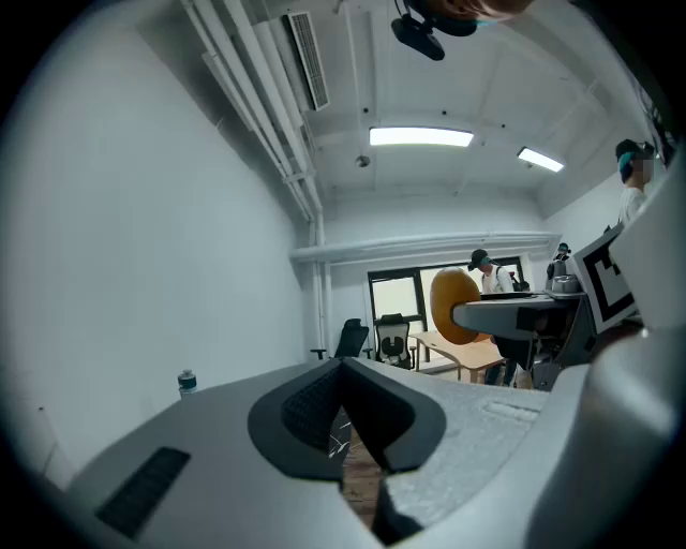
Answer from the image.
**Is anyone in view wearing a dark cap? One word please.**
Yes

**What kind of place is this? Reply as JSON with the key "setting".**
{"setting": "indoor room with white walls"}

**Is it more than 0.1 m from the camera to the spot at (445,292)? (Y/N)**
Y

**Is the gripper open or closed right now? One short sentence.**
The gripper looks closed, with its dark jaw tips meeting.

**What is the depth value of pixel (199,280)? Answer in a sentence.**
The camera is separated from pixel (199,280) by 0.84 m.

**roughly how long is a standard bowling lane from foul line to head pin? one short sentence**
It is about 18 metres, or 60 feet, long.

